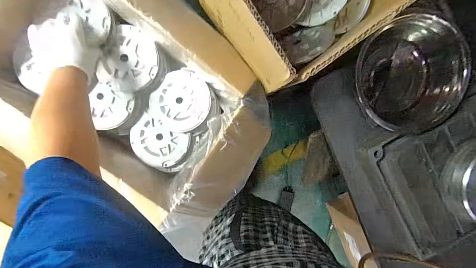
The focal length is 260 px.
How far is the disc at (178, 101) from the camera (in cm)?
59.1
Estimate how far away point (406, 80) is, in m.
0.52
